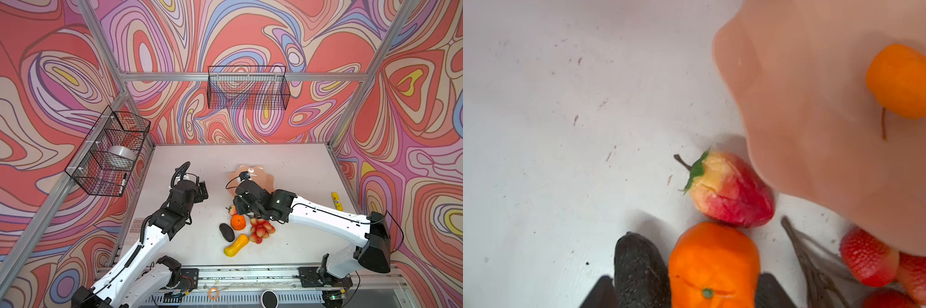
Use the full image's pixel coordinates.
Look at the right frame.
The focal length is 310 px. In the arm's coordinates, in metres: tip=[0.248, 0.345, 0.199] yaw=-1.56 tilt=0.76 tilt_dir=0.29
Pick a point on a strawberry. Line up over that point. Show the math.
Strawberry: at (729, 187)
Where the gripper would land: (727, 239)
Error right in the image ≈ 0.003 m
Error up in the image ≈ 0.035 m
Image right, in the arm's axes = (cos(yaw), sin(yaw)) = (cos(-1.56), sin(-1.56)) = (0.011, -1.000)
Image up, in the arm's axes = (-sin(yaw), cos(yaw)) = (1.000, 0.011)
Move = error right × image right + error up × image up = 0.003 × (0.011, -1.000) + 0.035 × (1.000, 0.011) = (0.035, -0.003) m
Target = tip + move = (0.248, 0.345) + (0.035, -0.003) = (0.283, 0.342) m
Distance to move = √(0.035² + (-0.003)²) = 0.035 m
Lined up already (within 0.02 m)? 0.035 ≥ 0.02, so no
